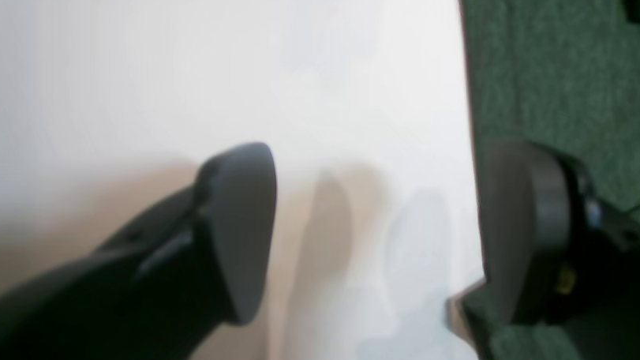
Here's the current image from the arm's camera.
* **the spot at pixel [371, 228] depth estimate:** 15.1 centimetres.
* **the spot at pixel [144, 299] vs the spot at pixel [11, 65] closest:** The spot at pixel [144, 299].
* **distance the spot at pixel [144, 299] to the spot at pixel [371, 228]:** 9.2 centimetres.
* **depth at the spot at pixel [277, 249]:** 15.5 centimetres.
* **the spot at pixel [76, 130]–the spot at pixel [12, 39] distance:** 3.5 centimetres.
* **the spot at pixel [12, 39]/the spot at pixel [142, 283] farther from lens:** The spot at pixel [12, 39].
